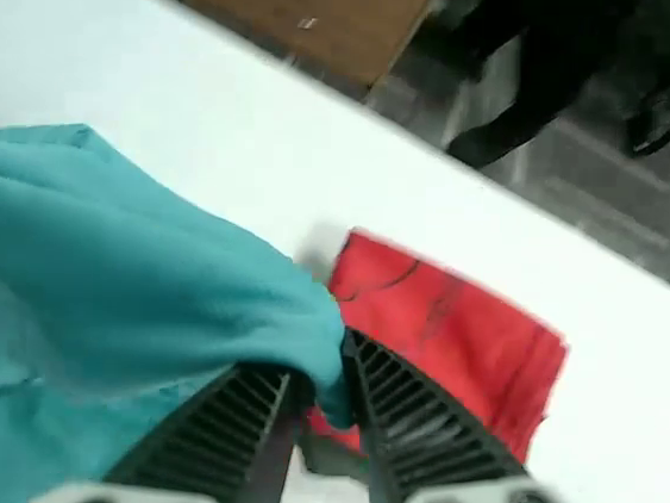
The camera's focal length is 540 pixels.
Input: Which is at less depth: the spot at pixel (521, 192) or the folded red shirt at pixel (445, 323)?
Output: The folded red shirt at pixel (445, 323)
Input: So which is further, the spot at pixel (638, 399) or the spot at pixel (27, 72)?
Output: The spot at pixel (638, 399)
Input: From the camera, how far is the spot at pixel (642, 372), in cm?
Output: 47.2 centimeters
Input: how far the spot at pixel (521, 192) from the folded red shirt at pixel (445, 323)
Measure in cm.
Output: 120.1 centimeters
Input: Is it the spot at pixel (669, 151) or the spot at pixel (285, 372) that's closer to the camera?
Output: The spot at pixel (285, 372)
Input: Estimate how far from the lens the spot at pixel (311, 490) is. Measure in cm.
Output: 34.4 centimeters
